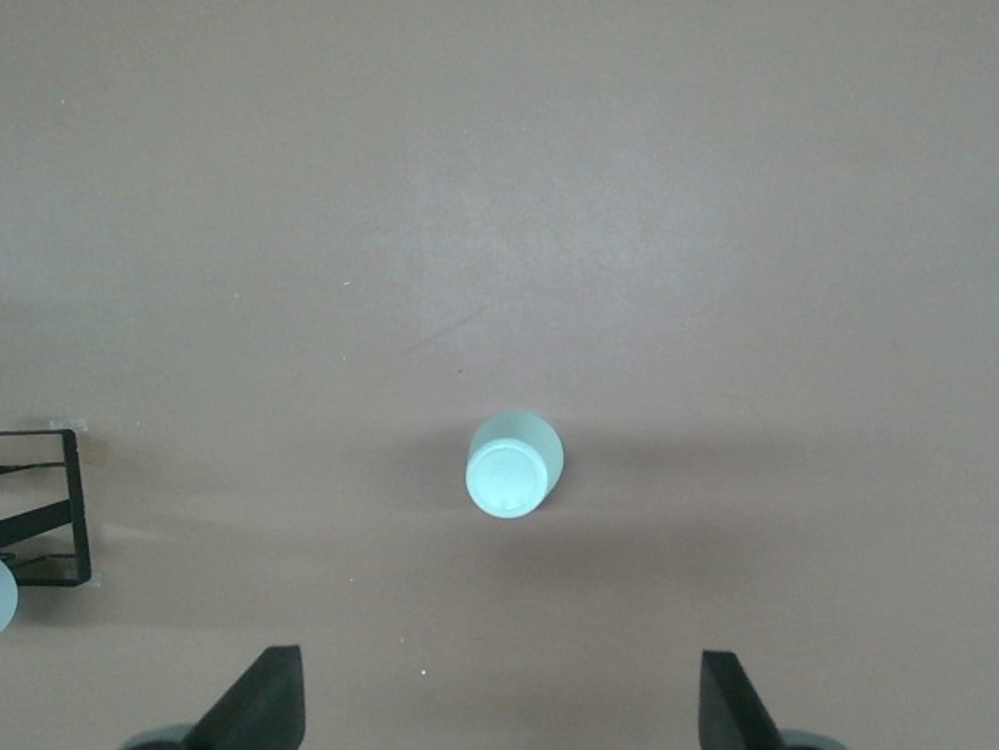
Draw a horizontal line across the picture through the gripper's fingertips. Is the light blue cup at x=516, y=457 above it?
yes
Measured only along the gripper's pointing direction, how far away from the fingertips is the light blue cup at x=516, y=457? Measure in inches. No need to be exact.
12
